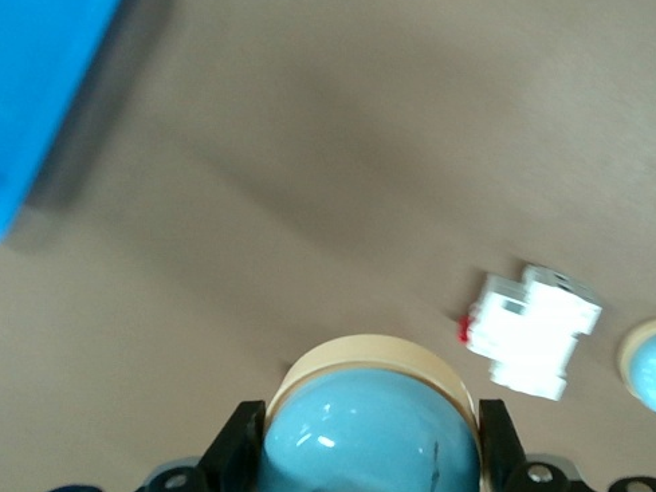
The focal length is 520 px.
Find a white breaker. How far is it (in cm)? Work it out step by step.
Location: (526, 326)
Edge pixels: (501, 383), (555, 271)
Span in the image = sqrt((555 - 501)**2 + (383 - 271)**2) = 124 px
Actual span ~ 8.3 cm
Depth = focal length * actual span / span in the image = 520 * 8.3 / 124 = 34.8 cm
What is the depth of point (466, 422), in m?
0.130
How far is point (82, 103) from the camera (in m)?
0.371
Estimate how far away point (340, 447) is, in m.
0.119
